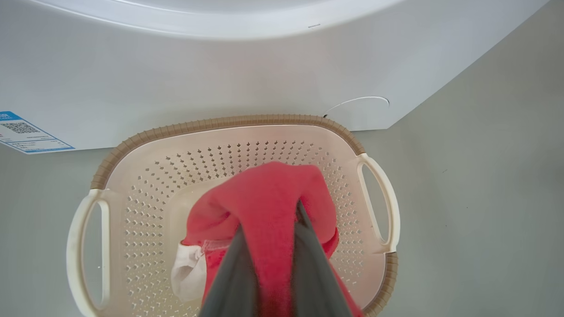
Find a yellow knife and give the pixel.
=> can't see any yellow knife
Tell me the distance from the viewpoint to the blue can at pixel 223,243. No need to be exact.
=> not in this picture
